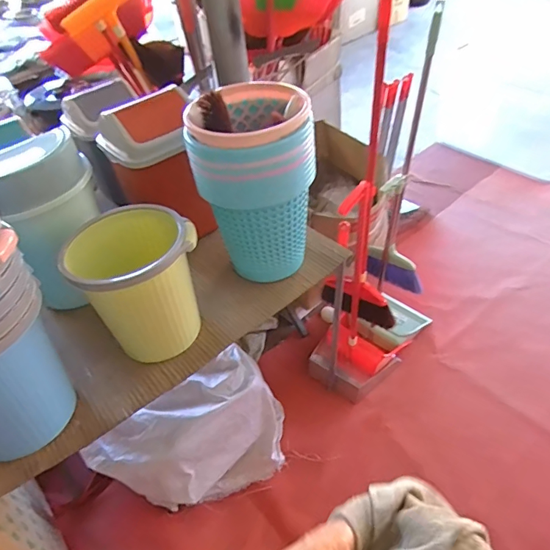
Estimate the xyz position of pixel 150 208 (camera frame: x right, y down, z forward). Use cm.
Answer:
(-25.6, -13.6, 93.1)

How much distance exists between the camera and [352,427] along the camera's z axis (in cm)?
153.3

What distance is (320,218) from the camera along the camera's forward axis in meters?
1.534

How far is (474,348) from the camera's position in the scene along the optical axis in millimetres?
1674

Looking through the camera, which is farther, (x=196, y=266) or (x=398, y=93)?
(x=398, y=93)

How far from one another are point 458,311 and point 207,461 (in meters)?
1.101

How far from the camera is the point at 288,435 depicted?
1551 mm

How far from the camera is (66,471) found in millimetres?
1392

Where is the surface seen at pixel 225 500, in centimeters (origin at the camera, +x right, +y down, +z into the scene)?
(-15.2, 70.2, 140.9)

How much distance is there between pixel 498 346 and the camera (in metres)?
1.667

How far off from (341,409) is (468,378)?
0.465 meters

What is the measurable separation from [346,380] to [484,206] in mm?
1239

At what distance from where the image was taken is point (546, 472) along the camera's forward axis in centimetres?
136.3

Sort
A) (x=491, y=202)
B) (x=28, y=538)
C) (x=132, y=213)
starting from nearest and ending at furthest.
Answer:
(x=132, y=213) < (x=28, y=538) < (x=491, y=202)

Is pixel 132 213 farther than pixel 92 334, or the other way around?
pixel 92 334

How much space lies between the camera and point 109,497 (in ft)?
4.652

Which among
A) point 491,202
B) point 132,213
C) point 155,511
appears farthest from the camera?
point 491,202

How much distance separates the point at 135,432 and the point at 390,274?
91.4 cm

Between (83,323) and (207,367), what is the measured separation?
40.4 centimetres

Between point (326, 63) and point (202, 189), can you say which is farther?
point (326, 63)

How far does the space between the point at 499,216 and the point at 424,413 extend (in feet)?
3.747

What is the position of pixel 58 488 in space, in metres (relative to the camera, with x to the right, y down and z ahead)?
(-0.657, 0.649, 1.378)

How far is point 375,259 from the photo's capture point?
152.6 centimetres
